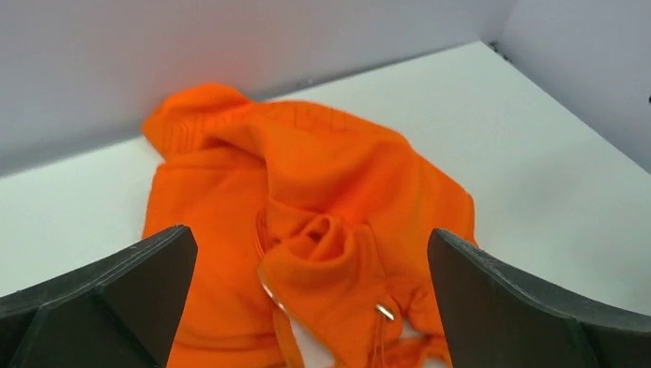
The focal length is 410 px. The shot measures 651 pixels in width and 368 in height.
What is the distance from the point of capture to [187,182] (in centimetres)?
52.9

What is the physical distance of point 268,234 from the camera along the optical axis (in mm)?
467

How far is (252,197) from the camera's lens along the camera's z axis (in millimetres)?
528

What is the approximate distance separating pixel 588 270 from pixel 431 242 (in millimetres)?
534

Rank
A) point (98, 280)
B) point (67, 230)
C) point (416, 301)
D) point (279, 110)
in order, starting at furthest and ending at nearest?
1. point (279, 110)
2. point (67, 230)
3. point (416, 301)
4. point (98, 280)

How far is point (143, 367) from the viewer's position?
4.25 inches

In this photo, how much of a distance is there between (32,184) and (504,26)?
3.081 feet

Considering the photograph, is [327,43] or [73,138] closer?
[73,138]

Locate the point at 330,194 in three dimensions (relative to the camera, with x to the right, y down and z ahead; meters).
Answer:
(0.006, 0.012, 0.484)

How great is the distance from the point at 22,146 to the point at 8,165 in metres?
0.036

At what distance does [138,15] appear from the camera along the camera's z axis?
20.37 inches

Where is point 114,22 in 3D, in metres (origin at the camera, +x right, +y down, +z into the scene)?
(-0.265, -0.204, 0.509)

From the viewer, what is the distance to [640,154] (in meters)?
0.723

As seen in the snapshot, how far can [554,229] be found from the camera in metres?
0.592

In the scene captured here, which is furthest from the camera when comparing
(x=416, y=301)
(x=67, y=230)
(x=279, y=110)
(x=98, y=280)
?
(x=279, y=110)

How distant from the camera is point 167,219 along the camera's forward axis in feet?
1.714

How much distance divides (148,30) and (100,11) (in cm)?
6.1

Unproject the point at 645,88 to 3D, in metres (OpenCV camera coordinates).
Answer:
(0.541, -0.162, 0.687)

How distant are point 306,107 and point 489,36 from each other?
517mm

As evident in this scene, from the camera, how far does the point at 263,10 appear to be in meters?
0.596

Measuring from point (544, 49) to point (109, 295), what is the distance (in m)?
0.940

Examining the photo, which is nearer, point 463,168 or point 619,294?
point 619,294
